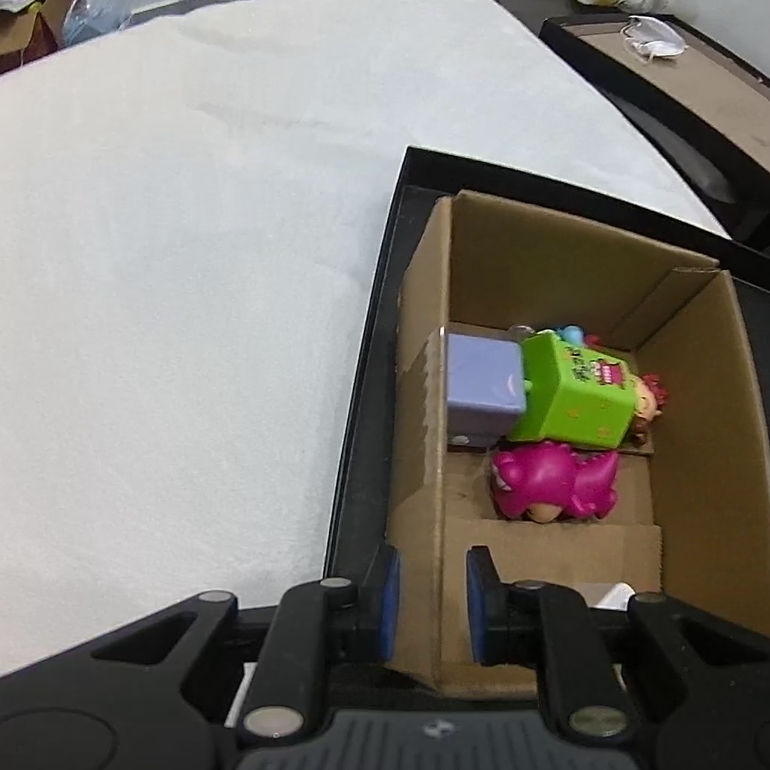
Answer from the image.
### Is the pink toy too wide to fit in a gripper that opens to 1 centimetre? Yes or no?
yes

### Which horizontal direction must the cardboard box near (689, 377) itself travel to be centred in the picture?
left

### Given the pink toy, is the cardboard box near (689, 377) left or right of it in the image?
right

